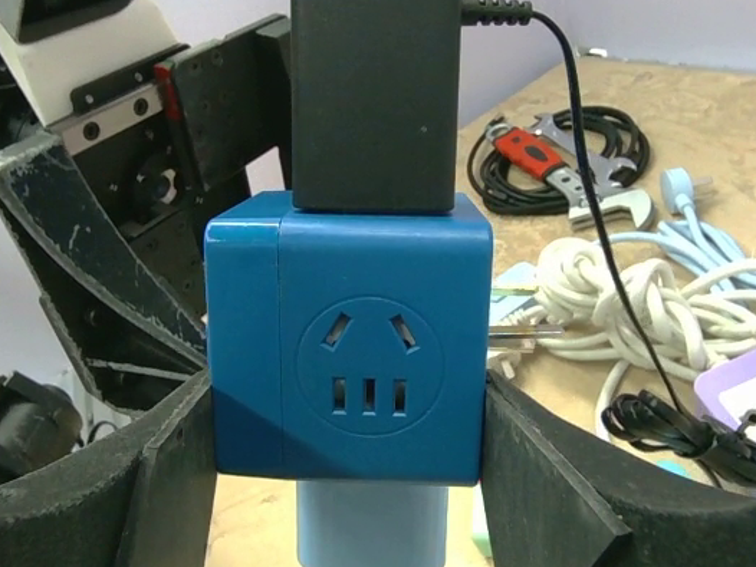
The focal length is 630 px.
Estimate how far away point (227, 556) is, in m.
0.444
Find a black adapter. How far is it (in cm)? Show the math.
Location: (374, 85)
Edge pixels: (292, 90), (457, 90)
Size in pixels = 457 - 292 = 165 px
Actual size ≈ 3.3 cm
Distance from the camera = focal length * actual size / size in pixels = 630 * 3.3 / 165 = 12.6 cm
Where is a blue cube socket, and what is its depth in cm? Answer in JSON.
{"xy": [347, 343], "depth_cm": 12.5}
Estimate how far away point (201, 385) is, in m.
0.126
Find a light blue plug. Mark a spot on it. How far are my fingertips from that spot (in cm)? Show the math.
Where the fingertips would meet: pixel (349, 376), depth ≈ 14.8 cm
Light blue plug: pixel (370, 530), depth ≈ 14.3 cm
Forward = object depth - fingertip depth = 14.3 - 14.8 = -0.5 cm
Right of the fingertips ≈ 0.5 cm
Down from the fingertips ≈ 3.5 cm
Total distance = sqrt(forward^2 + right^2 + down^2) = sqrt((-0.5)^2 + 0.5^2 + 3.5^2) = 3.6 cm
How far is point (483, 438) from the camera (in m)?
0.132
